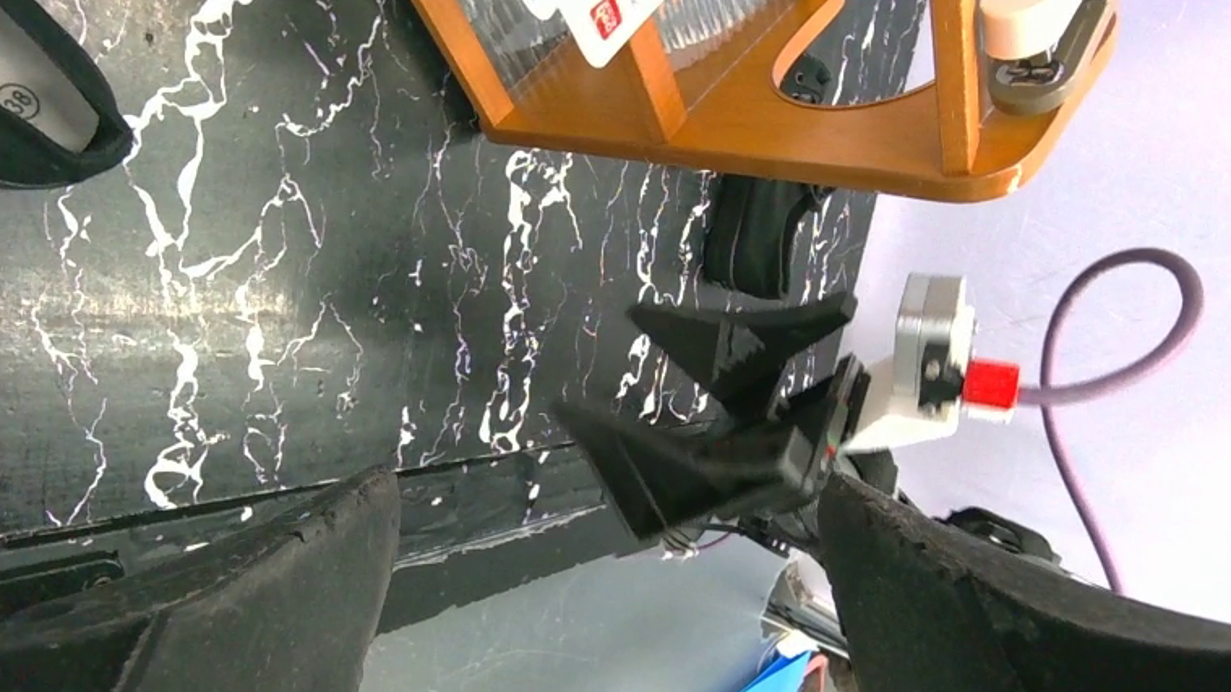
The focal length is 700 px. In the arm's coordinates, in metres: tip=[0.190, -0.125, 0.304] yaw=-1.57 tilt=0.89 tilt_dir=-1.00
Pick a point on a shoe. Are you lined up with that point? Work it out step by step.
Shoe: pixel (34, 127)
Going straight down, the gripper lands at: (172, 233)
Offset right in the image ≈ -0.047 m
Offset up in the image ≈ 0.055 m
Image right, in the arm's axes = (cos(yaw), sin(yaw)) = (cos(-1.57), sin(-1.57)) = (0.001, -1.000)
Image up, in the arm's axes = (-sin(yaw), cos(yaw)) = (1.000, 0.001)
Move = offset right × image right + offset up × image up = -0.047 × (0.001, -1.000) + 0.055 × (1.000, 0.001) = (0.055, 0.047) m
New position = tip + move = (0.190, -0.125) + (0.055, 0.047) = (0.245, -0.078) m
Length of the move = √(0.055² + 0.047²) = 0.072 m
Lined up (within 0.02 m)? 0.072 ≥ 0.02, so no
